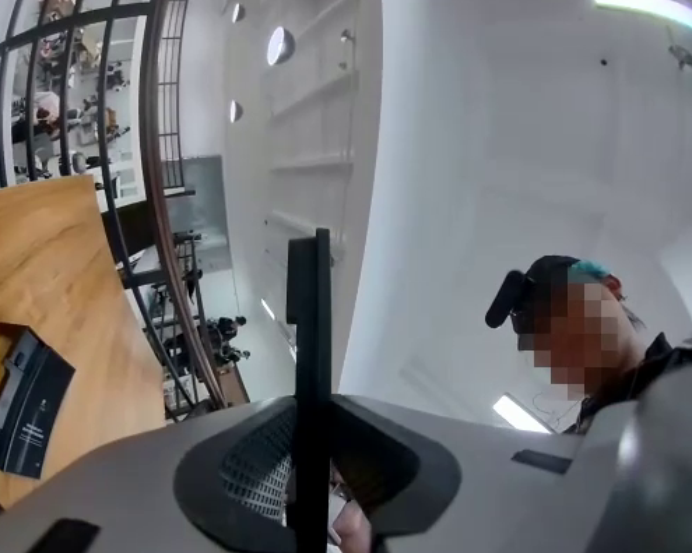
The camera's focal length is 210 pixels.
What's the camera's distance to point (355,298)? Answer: 4.9 feet or so.
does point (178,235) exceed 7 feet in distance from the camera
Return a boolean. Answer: true
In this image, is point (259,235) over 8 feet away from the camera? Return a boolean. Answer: true
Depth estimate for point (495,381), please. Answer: Somewhere near 6.3 feet.
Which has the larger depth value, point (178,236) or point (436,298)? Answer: Point (178,236), I'd say.
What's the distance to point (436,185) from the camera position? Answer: The camera is 5.4 feet from point (436,185).
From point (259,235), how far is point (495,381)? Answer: About 21.0 feet apart.
